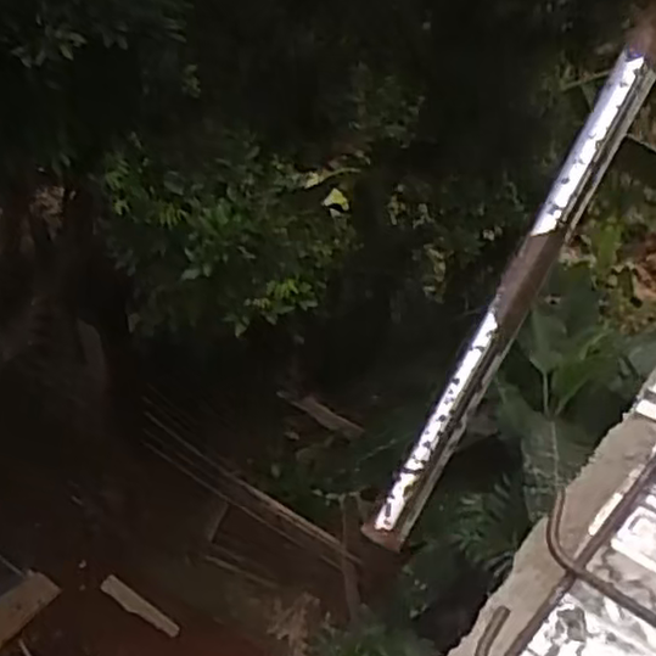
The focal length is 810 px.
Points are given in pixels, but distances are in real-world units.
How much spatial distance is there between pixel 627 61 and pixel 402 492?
29.3cm

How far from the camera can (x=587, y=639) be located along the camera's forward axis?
1.958ft

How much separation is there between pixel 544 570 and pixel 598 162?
0.325 m

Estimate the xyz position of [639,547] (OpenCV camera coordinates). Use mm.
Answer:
(232, 163, 608)

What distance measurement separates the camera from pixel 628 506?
2.067 feet

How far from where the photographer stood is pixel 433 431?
1.579 ft

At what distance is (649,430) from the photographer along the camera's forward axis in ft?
2.544

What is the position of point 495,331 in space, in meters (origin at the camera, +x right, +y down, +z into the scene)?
(0.099, 0.002, 0.483)

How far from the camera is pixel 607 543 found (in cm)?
60.7

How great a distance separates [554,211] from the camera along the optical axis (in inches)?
19.40

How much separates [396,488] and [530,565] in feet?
0.760

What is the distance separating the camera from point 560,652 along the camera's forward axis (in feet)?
1.943

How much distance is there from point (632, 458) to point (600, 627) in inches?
7.46

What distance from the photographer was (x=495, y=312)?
0.490 metres

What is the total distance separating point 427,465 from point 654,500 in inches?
10.74

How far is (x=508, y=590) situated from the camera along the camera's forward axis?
2.062 feet

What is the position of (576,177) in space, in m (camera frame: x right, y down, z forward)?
(0.150, -0.091, 0.496)
